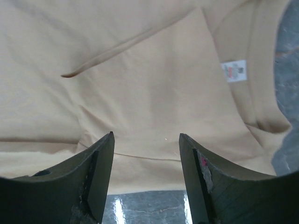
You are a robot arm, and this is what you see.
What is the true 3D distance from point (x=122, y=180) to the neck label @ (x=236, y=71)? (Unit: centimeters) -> 20.7 cm
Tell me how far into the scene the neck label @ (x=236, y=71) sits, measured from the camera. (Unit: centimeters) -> 22.2 cm
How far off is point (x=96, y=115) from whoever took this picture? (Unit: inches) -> 8.9 in
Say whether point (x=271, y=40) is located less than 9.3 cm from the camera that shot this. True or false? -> false
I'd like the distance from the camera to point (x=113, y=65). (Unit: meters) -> 0.216 m
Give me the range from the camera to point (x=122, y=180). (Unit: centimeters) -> 25.5 cm
